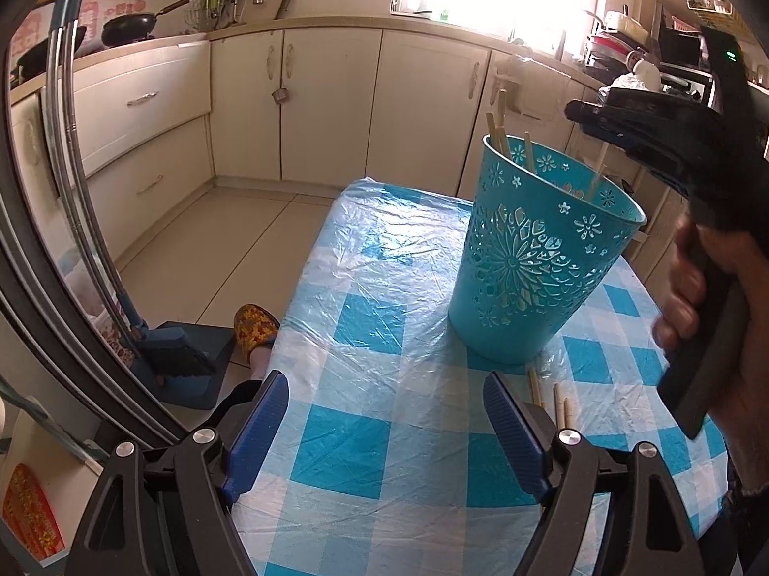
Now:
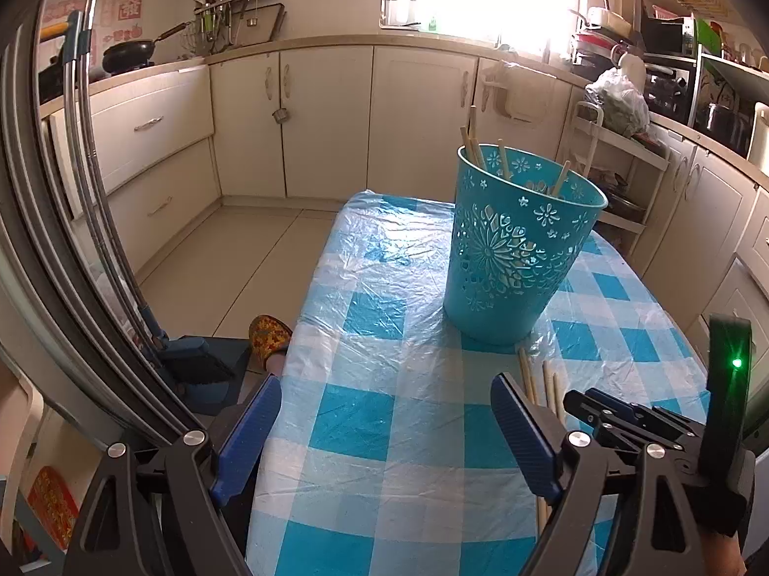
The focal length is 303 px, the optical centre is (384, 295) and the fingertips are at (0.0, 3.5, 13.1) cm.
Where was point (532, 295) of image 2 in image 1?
[555, 315]
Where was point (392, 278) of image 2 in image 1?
[392, 279]
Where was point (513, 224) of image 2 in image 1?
[548, 234]
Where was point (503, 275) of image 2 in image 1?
[526, 291]
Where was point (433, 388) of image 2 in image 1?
[435, 414]
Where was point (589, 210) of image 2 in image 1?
[630, 225]
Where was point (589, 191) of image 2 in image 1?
[622, 201]
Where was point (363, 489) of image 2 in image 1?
[352, 530]
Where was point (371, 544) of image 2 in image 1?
out of view
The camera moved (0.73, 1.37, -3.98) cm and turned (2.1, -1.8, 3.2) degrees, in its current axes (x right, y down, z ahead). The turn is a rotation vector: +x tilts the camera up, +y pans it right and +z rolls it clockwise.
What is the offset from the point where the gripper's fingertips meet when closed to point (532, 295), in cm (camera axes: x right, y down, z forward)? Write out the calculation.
Same point in image 1: (555, 315)
Lens distortion: too large to triangulate
Depth by eye ≈ 22.5 cm
Right of the camera ≈ 12.0 cm
Down from the camera ≈ 0.1 cm
From the fingertips = (right, down, depth) − fingertips = (12.0, 0.1, 22.5) − (0.0, 3.5, 13.1) = (12.0, -3.4, 9.4) cm
Between the fingers? no
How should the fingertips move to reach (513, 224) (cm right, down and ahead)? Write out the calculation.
Same point in image 1: (548, 234)
Lens distortion: too large to triangulate
Depth by eye ≈ 18.7 cm
Right of the camera ≈ 8.7 cm
Down from the camera ≈ -4.7 cm
From the fingertips = (right, down, depth) − fingertips = (8.7, -4.7, 18.7) − (0.0, 3.5, 13.1) = (8.7, -8.2, 5.6) cm
Between the fingers? no
